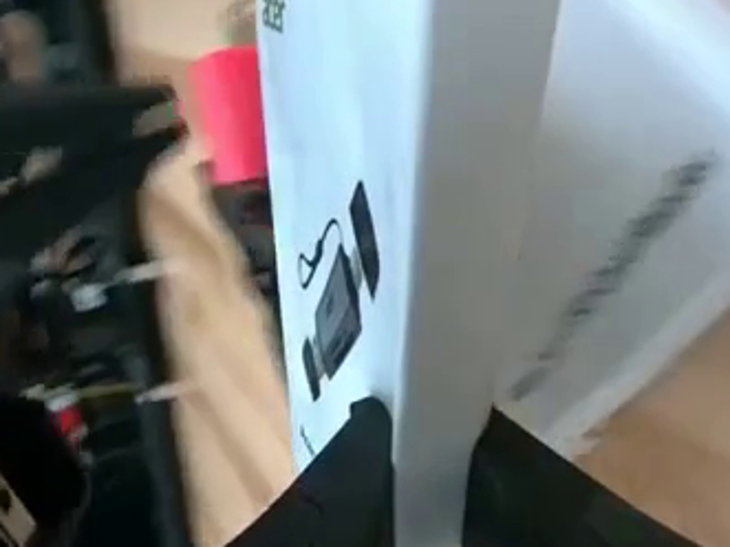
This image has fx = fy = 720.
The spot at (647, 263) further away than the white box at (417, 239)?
yep

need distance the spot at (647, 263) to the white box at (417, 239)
0.047m

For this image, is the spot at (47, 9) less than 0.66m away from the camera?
yep

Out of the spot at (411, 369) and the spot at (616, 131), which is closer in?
the spot at (411, 369)

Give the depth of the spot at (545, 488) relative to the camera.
0.075m

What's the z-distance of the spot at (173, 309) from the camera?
0.535m

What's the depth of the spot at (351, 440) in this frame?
0.089m

